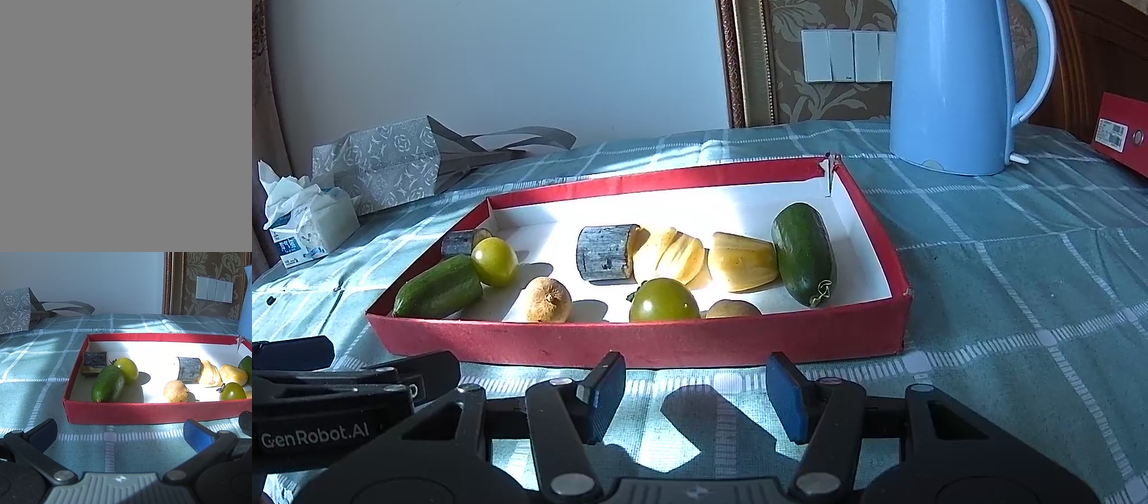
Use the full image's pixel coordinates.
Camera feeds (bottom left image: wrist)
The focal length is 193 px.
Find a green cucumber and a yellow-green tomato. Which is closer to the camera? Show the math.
Green cucumber: pixel (107, 383), depth ≈ 19.4 cm
Yellow-green tomato: pixel (126, 370), depth ≈ 24.2 cm
Comparison: 19.4 < 24.2
Closer: green cucumber
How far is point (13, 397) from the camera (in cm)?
23.1
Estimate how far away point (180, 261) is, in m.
0.575
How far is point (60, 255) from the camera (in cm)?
59.3
